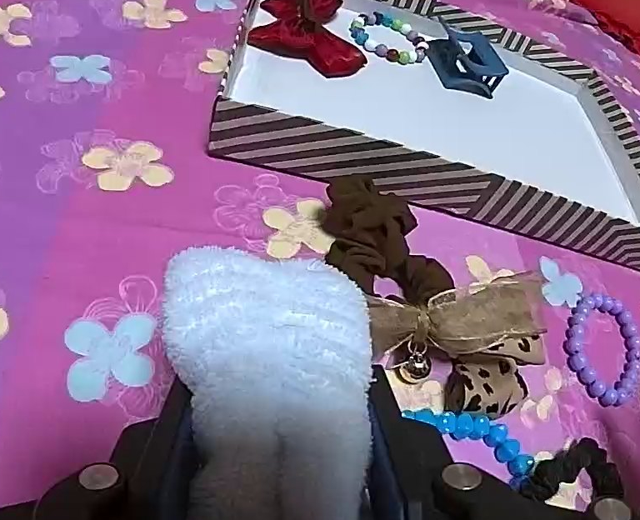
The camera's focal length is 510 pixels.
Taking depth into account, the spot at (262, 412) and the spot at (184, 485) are 2 cm apart.
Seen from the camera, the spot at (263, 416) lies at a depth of 10 cm.
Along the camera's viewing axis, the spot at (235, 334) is 11 cm out.
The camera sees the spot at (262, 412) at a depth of 10 cm.
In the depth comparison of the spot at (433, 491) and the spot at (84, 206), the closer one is the spot at (433, 491).
